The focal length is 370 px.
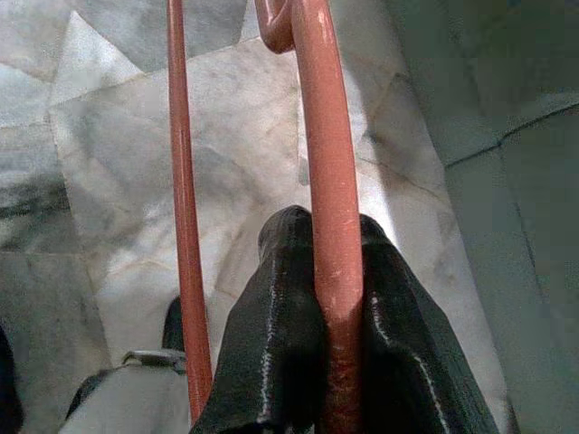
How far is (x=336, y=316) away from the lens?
6.3cm

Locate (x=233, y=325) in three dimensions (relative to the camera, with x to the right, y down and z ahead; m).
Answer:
(-0.009, 0.019, 0.062)

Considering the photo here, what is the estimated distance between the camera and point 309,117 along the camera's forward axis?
0.071 metres

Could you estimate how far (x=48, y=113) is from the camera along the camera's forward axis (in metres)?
0.616

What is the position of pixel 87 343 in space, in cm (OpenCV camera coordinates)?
(-32.2, 20.4, 58.5)

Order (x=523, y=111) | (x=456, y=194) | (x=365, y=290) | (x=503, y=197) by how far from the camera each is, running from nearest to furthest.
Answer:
(x=365, y=290) < (x=523, y=111) < (x=503, y=197) < (x=456, y=194)

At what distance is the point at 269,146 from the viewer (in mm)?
690

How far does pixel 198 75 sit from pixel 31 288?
0.453m

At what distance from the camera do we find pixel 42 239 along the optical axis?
59.1cm

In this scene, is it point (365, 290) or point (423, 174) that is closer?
point (365, 290)

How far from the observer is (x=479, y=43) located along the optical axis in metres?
0.464

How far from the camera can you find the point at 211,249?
644 mm

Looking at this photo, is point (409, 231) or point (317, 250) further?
point (409, 231)

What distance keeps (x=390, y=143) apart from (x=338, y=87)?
28.23 inches

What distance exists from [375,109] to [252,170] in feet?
0.945

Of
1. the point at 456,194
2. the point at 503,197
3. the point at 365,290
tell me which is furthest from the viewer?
the point at 456,194

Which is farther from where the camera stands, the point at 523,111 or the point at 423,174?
the point at 423,174

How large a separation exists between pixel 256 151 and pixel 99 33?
343 mm

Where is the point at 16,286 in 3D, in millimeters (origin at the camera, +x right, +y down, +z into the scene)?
(-425, 111, 574)

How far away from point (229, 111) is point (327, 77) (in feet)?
2.109

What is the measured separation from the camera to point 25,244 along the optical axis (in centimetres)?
58.5

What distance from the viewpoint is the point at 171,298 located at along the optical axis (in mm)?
619

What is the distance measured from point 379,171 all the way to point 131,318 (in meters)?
0.528
